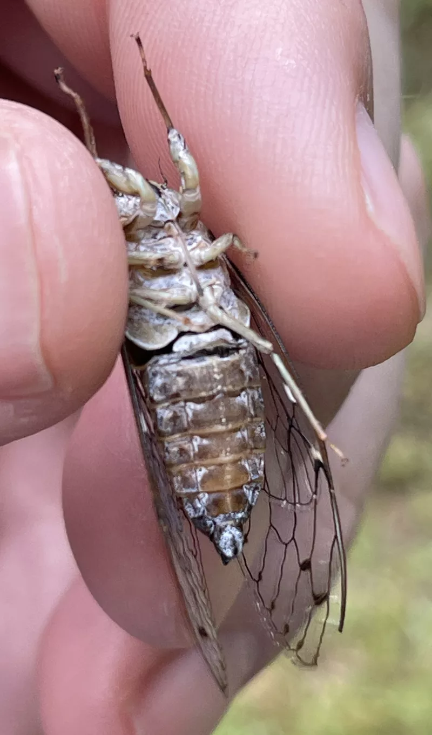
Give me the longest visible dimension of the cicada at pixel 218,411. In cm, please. About 4.0 centimeters
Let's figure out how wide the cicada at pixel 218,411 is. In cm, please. About 1.0 centimeters
